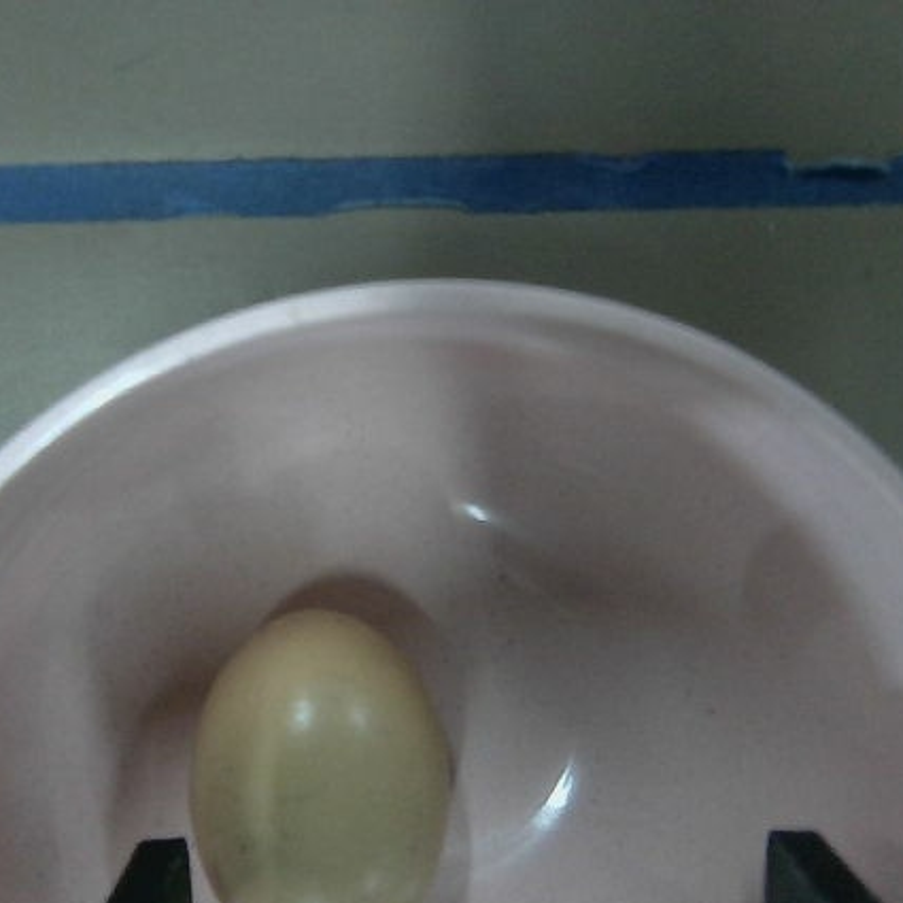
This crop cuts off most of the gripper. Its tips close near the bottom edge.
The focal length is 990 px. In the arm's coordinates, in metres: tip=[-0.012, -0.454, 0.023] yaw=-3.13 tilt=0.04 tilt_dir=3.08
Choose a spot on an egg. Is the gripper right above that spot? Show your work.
Egg: pixel (319, 765)
Spot straight below the gripper: (458, 811)
Offset right in the picture ≈ -0.024 m
Offset up in the picture ≈ 0.021 m
Picture right, in the arm's axes = (cos(yaw), sin(yaw)) = (cos(-3.13), sin(-3.13)) = (-1.000, -0.012)
Picture up, in the arm's axes = (-sin(yaw), cos(yaw)) = (0.012, -1.000)
Move = offset right × picture right + offset up × picture up = -0.024 × (-1.000, -0.012) + 0.021 × (0.012, -1.000) = (0.024, -0.021) m
Goal = tip + move = (-0.012, -0.454) + (0.024, -0.021) = (0.012, -0.475) m
Length of the move = √(0.024² + (-0.021)²) = 0.032 m
Lined up (within 0.02 m)? 0.032 ≥ 0.02, so no
